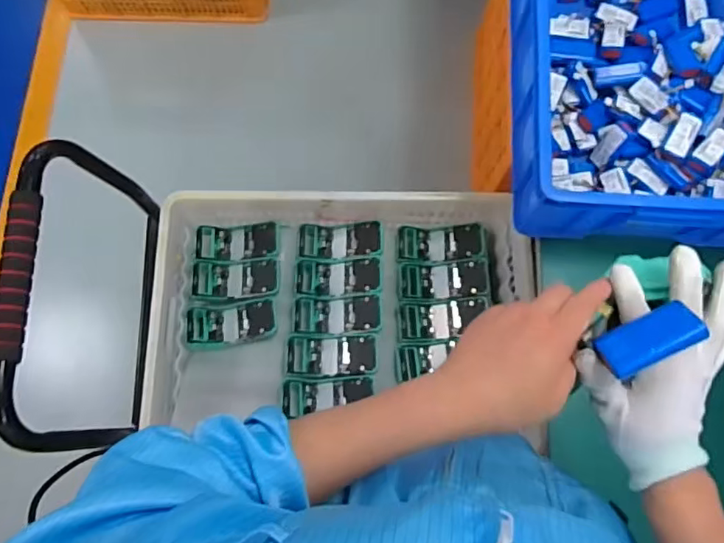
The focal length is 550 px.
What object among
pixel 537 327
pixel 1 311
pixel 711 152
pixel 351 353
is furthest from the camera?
pixel 351 353

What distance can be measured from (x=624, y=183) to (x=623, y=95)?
0.154 metres

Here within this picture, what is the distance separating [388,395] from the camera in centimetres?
38.7

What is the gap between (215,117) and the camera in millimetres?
2064

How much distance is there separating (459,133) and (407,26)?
1.432 feet

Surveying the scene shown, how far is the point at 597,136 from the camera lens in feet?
2.664

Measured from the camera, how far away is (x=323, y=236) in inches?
44.56

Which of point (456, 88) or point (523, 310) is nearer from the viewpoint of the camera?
point (523, 310)

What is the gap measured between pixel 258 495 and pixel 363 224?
788 millimetres

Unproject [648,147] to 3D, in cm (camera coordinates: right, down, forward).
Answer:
(40.0, -17.3, 76.4)

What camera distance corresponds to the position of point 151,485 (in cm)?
30.9

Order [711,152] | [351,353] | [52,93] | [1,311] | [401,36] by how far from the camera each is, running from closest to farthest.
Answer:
1. [1,311]
2. [711,152]
3. [351,353]
4. [52,93]
5. [401,36]

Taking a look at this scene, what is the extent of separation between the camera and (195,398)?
1.004 m

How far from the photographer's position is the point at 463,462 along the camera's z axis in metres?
0.430

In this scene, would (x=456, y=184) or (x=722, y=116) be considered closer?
(x=722, y=116)

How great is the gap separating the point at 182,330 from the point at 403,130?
1369mm

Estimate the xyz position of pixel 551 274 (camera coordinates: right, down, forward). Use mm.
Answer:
(271, 4, 781)

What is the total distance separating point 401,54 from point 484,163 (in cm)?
71.9

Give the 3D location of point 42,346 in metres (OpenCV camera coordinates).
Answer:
(-0.853, 0.200, 1.460)

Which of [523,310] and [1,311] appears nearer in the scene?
[523,310]

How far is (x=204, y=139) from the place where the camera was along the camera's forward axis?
2.056 m

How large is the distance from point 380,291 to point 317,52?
137.4 cm

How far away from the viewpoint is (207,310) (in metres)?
1.071
